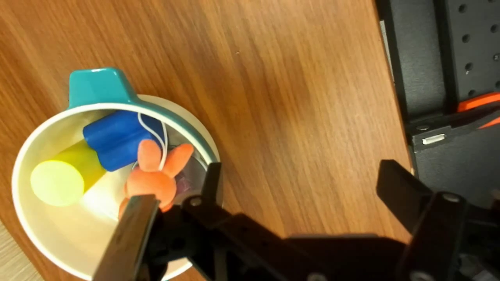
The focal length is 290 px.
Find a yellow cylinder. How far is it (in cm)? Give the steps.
Location: (58, 183)
Endpoints: (55, 155), (79, 198)
Size in pixels = sqrt((79 - 55)^2 + (198 - 155)^2) = 49 px
Actual size: about 2.9 cm
Depth = focal length * actual size / size in pixels = 290 * 2.9 / 49 = 17.2 cm
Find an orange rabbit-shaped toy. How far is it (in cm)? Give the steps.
Location: (152, 185)
Endpoints: (131, 173), (176, 189)
Size in pixels = sqrt((176 - 131)^2 + (189 - 173)^2) = 48 px
Actual size: about 3.2 cm
Depth = focal length * actual size / size in pixels = 290 * 3.2 / 48 = 19.3 cm
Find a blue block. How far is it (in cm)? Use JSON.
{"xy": [121, 140], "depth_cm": 18.5}
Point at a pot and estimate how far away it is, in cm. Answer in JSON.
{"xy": [70, 238], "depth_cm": 20.2}
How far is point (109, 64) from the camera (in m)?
0.21
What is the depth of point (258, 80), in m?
0.22
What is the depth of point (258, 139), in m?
0.23
